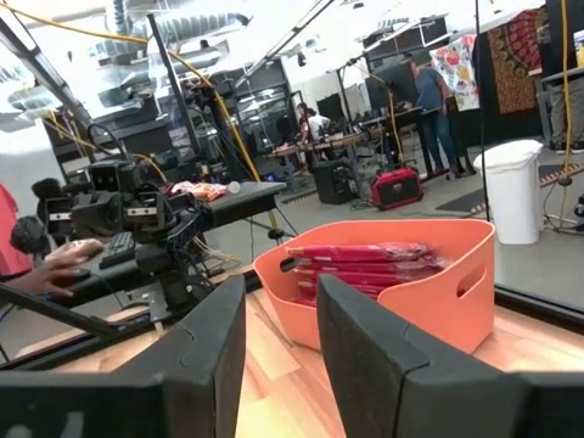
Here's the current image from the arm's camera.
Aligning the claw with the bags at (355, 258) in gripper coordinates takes 0.12 meters to the right and 0.15 meters down.
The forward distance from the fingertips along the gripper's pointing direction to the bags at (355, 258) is 0.34 meters.
